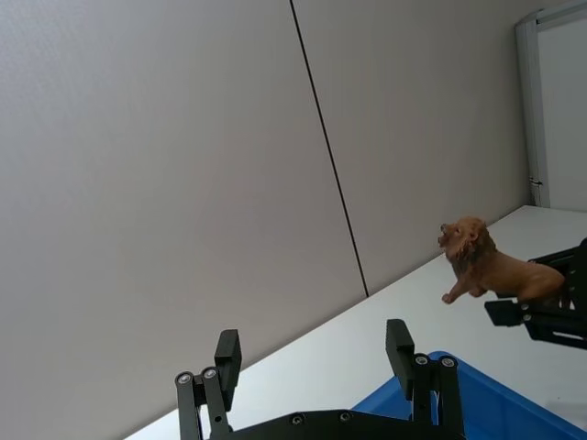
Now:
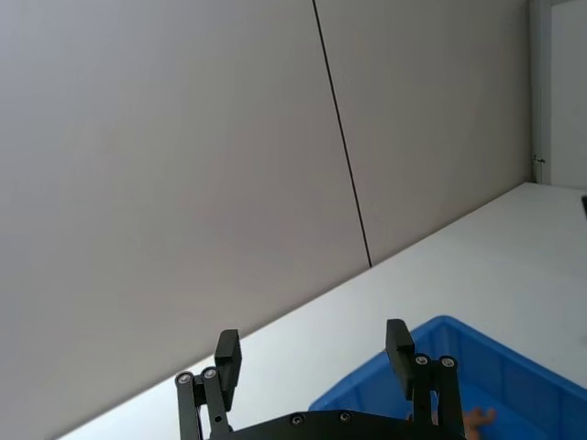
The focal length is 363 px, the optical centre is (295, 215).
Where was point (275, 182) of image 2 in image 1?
[267, 213]
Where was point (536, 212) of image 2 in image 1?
[535, 236]
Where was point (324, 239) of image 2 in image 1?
[318, 269]
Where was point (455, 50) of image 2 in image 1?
[445, 77]
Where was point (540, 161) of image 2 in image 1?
[538, 184]
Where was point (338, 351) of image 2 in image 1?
[334, 387]
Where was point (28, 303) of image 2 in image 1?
[13, 343]
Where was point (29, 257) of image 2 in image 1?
[15, 295]
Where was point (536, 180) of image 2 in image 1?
[534, 202]
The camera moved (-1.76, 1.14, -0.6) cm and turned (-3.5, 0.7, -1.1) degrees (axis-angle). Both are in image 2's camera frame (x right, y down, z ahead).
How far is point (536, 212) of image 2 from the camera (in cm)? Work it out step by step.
In image 1: (535, 236)
Lens distortion: small
With the camera's turn undone = (535, 236) rotated by (3.5, -0.7, 1.1) degrees = (528, 218)
Shift in x = 528 − 536 = -8 px, too small to triangulate
Estimated depth ≈ 65.5 cm
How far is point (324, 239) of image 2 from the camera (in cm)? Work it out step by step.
In image 1: (318, 269)
Lens distortion: small
With the camera's turn undone = (318, 269) rotated by (3.5, -0.7, 1.1) degrees = (313, 247)
Shift in x = 313 − 324 = -11 px
Pixels from centre = 313 − 295 = 18 px
Depth = (focal length × move right − pixels from centre × move ahead) ÷ shift = (363 × (-1.76) − 18 × (-0.6)) ÷ (-11) = (-638.88 − (-10.8)) ÷ (-11) = -628.08 ÷ (-11) = 57.1 cm
